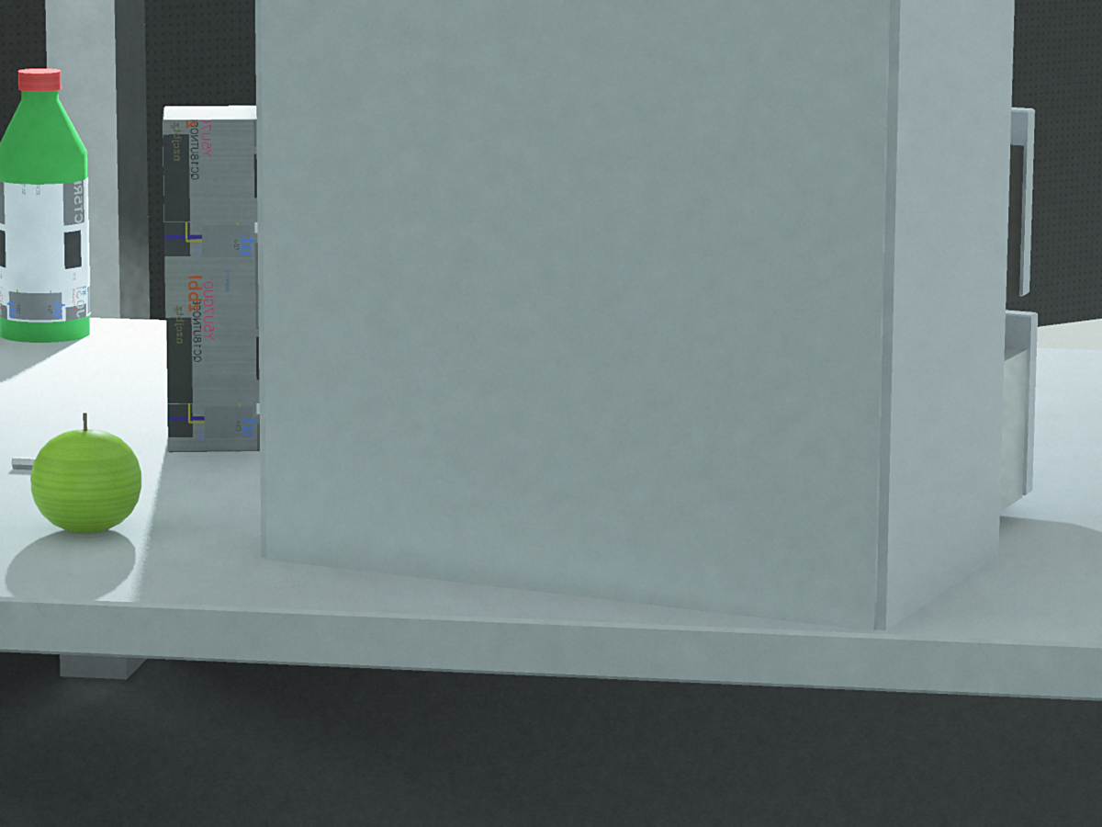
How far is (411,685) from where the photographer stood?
16.578 ft

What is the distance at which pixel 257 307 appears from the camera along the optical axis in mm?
2330

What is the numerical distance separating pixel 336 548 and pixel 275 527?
3.8 cm

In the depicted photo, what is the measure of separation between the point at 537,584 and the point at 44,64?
4.483 m

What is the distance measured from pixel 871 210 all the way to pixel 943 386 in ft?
0.439

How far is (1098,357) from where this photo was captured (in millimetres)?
2672

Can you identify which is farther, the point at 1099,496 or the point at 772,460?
the point at 1099,496

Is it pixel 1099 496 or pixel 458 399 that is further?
pixel 1099 496

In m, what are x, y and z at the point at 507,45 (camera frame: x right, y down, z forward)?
(-0.023, -0.190, 1.954)

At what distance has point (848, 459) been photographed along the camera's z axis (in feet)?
6.283

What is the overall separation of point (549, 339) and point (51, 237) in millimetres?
811

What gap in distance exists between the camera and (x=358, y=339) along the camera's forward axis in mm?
2022

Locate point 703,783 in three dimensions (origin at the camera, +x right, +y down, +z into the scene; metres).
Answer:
(0.187, 0.452, 4.625)

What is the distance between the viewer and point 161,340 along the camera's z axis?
2722mm

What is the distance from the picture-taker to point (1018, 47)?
7596mm

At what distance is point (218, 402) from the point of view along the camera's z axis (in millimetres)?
2340

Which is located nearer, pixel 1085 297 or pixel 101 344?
pixel 101 344
